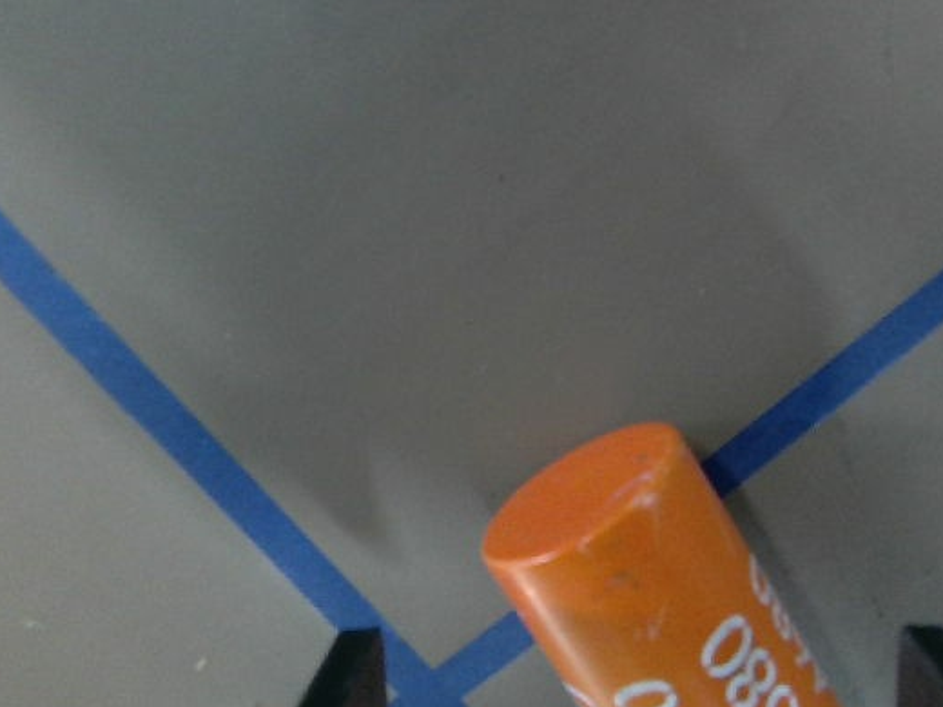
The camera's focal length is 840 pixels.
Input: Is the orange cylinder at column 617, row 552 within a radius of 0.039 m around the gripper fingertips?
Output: Yes.
